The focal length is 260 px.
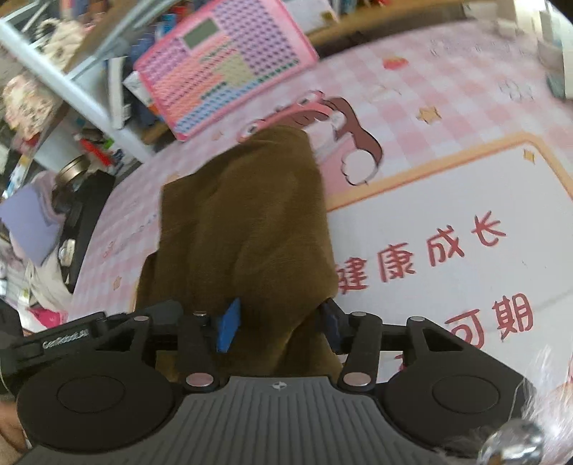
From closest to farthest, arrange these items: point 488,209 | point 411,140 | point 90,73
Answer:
point 488,209 → point 411,140 → point 90,73

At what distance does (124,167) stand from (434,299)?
0.806m

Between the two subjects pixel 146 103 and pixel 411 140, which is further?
pixel 146 103

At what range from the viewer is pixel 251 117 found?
0.398 metres

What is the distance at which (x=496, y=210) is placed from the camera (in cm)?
14.6

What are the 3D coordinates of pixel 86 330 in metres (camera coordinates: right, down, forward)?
(-0.114, 0.055, 0.123)

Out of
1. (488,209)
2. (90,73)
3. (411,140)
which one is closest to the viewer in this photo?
(488,209)

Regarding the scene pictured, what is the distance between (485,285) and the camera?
0.434ft

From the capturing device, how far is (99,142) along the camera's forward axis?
2.356 feet

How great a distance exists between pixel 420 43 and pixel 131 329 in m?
0.475

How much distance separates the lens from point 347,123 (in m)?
0.272

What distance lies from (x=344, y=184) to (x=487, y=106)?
7.16 inches

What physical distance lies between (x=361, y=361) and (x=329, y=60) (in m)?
0.463

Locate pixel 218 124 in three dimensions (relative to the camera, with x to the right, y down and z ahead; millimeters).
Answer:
(-107, -211, 453)

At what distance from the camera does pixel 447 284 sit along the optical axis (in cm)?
14.8

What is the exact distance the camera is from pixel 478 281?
0.136 metres

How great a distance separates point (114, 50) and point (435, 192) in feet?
2.870

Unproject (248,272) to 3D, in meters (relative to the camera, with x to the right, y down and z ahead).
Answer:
(-0.015, 0.019, 0.145)

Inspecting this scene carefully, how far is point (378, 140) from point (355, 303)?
161mm

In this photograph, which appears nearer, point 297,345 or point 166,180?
point 297,345

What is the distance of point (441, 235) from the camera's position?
16.5 centimetres

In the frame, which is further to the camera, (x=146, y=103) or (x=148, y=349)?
(x=146, y=103)

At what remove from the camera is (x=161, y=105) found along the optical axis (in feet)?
1.503
